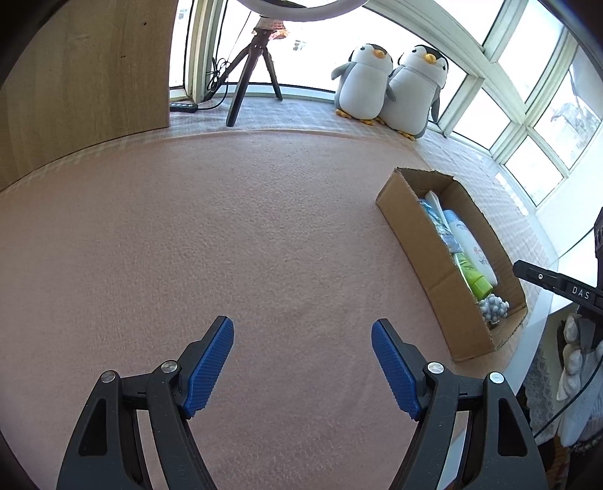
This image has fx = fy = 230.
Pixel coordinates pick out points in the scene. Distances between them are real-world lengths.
the spot at pixel (359, 241) distance from the spot at pixel (397, 268) ... 5.7 cm
the spot at pixel (227, 161) distance from the spot at pixel (303, 434) ... 32.7 cm
the spot at pixel (283, 285) distance from the spot at pixel (435, 196) ... 29.7 cm
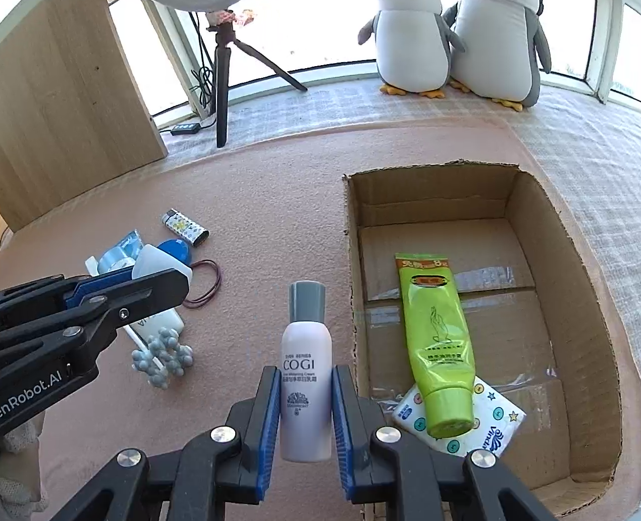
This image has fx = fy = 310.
the spot at pixel (163, 119) distance from the spot at pixel (347, 280) ... 53.6 cm
the spot at pixel (397, 307) distance from the spot at pixel (212, 187) ... 27.7 cm
the spot at pixel (413, 92) distance from the spot at pixel (442, 463) ... 53.0 cm
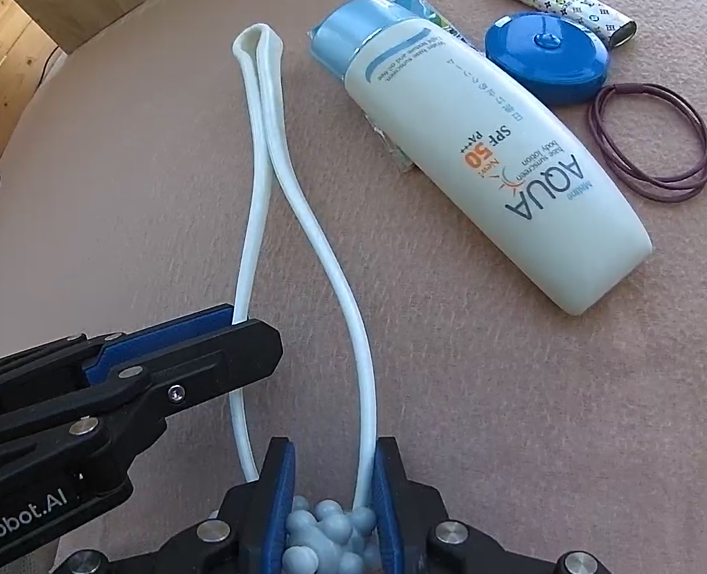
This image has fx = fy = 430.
the spot at pixel (230, 138) distance from the spot at pixel (298, 99) ... 4.2 cm
the spot at pixel (603, 319) distance from the spot at pixel (379, 304) ... 7.4 cm
the spot at pixel (424, 401) distance from the spot at pixel (139, 320) ... 14.7 cm
